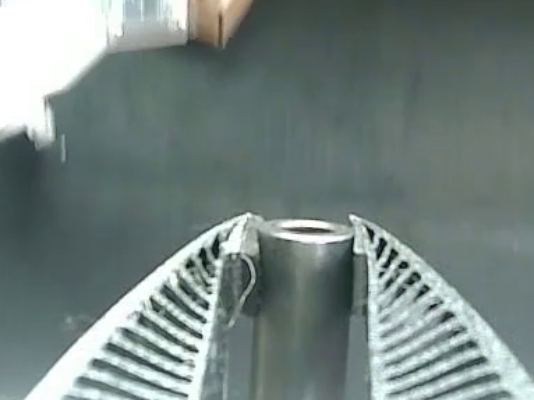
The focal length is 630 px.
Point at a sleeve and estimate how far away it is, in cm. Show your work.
Position in the image: (306, 332)
Opposite edges: (254, 322), (349, 326)
Size in pixels = √((349 - 254)² + (326 - 322)²) = 95 px
Physical size ≈ 1.9 cm
Distance from the camera = focal length · physical size / size in pixels = 630 · 1.9 / 95 = 12.6 cm
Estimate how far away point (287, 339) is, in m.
0.123
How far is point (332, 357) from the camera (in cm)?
12.5
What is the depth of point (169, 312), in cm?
10.2
